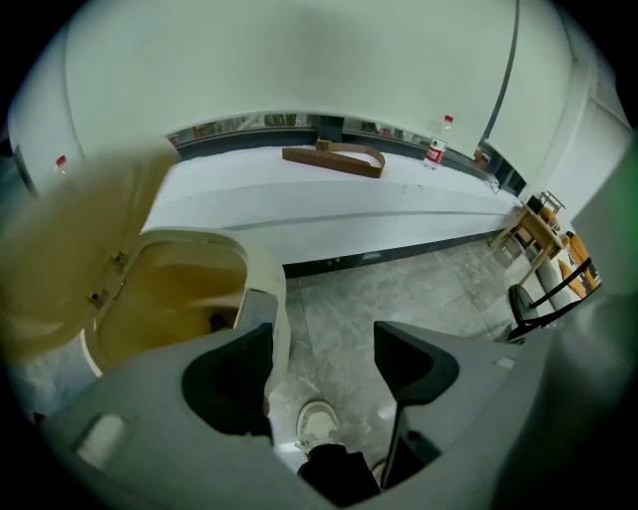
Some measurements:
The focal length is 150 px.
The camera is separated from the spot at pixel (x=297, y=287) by 55 centimeters.
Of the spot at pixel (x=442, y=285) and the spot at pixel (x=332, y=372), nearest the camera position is the spot at pixel (x=332, y=372).
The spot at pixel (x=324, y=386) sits 35 centimeters from the camera.
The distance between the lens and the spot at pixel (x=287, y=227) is 37 centimeters.
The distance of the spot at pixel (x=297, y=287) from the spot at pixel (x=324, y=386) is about 34 centimeters.
